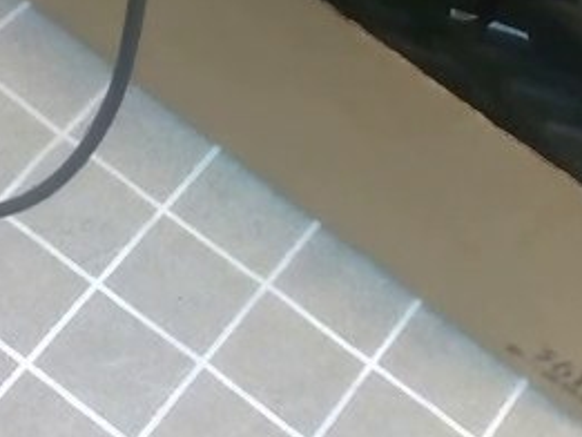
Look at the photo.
Estimate depth: the spot at pixel (560, 331). In inches, please. Roughly is fine.
18
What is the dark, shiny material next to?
The dark, shiny material is next to the brown cardboard.
Is the spot at pixel (431, 406) further back in the scene than the spot at pixel (442, 121)? (yes/no)
Yes
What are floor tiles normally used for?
They are used to cover a floor with a hard, easy-to-clean surface.
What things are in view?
Tiles, brown cardboard, a dark cable, black shiny material
